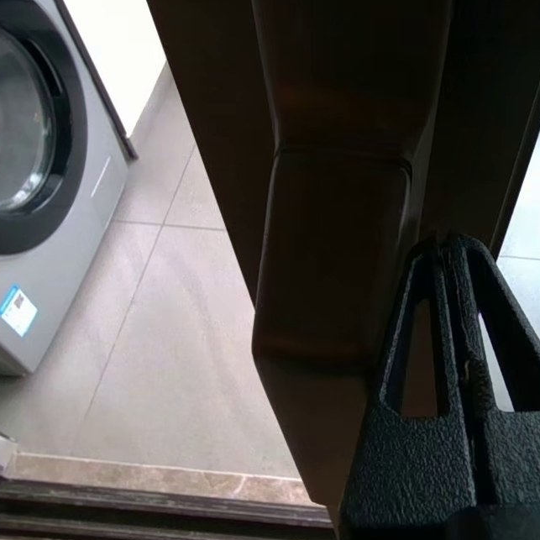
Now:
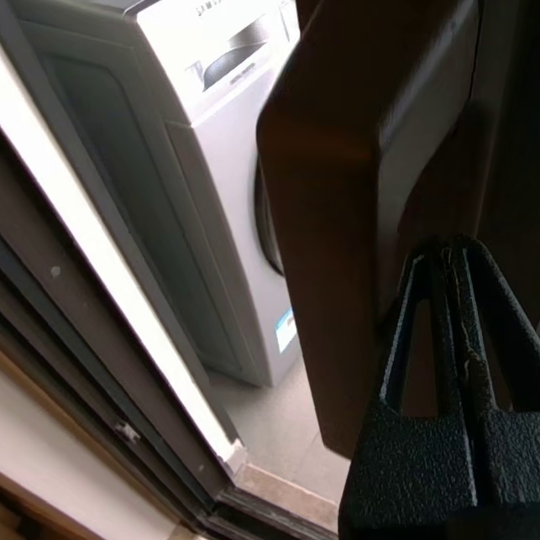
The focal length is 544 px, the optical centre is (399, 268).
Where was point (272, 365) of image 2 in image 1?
[15, 351]
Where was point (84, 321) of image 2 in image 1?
out of view
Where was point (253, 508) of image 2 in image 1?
[29, 493]
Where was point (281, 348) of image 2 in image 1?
[20, 331]
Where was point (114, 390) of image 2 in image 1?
out of view
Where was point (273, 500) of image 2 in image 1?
[52, 478]
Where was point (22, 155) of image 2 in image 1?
out of view
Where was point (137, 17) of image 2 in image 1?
out of view
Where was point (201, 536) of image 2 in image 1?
out of view
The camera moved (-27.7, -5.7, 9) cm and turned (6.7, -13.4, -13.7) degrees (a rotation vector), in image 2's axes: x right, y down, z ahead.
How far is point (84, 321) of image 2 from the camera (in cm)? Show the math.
Same point in image 1: out of view, so can't triangulate
Depth by eye ≈ 56.6 cm
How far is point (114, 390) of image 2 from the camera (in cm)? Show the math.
Same point in image 1: out of view, so can't triangulate
Depth by eye ≈ 65.1 cm
